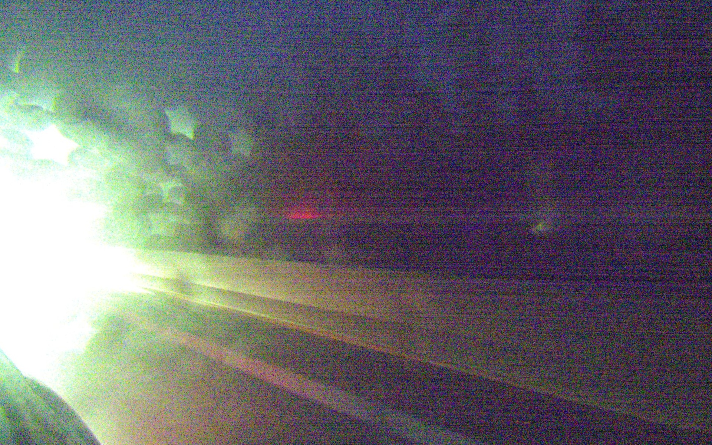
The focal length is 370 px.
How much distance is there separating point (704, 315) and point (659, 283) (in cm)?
38

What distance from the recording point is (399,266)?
4.73 metres

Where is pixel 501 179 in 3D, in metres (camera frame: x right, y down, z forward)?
(13.89, -3.76, 34.05)

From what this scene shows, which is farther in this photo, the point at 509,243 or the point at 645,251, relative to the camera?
the point at 509,243

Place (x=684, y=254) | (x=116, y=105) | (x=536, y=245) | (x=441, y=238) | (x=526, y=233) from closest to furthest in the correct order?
1. (x=116, y=105)
2. (x=684, y=254)
3. (x=536, y=245)
4. (x=526, y=233)
5. (x=441, y=238)

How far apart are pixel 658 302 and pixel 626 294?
21 centimetres

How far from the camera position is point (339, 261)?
545 centimetres

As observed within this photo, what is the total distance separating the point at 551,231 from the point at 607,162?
96.4 feet

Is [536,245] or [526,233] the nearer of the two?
[536,245]

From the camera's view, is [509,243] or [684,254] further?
[509,243]

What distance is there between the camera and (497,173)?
33559 millimetres

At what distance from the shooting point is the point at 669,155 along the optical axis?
2639cm

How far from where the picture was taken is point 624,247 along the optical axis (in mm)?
3950

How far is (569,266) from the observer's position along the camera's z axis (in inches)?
147

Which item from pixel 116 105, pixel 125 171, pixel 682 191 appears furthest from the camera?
pixel 682 191

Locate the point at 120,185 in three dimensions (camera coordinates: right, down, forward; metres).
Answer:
(-41.54, -6.17, 66.86)

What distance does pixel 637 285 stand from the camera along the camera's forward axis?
301cm

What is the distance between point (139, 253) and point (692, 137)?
125ft

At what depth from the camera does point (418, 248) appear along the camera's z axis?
17.7ft

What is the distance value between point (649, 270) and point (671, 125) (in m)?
31.1

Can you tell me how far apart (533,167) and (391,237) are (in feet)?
65.1

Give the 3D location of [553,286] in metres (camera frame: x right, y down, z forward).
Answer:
(1.84, 0.58, 3.36)

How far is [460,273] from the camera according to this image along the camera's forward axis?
396 centimetres
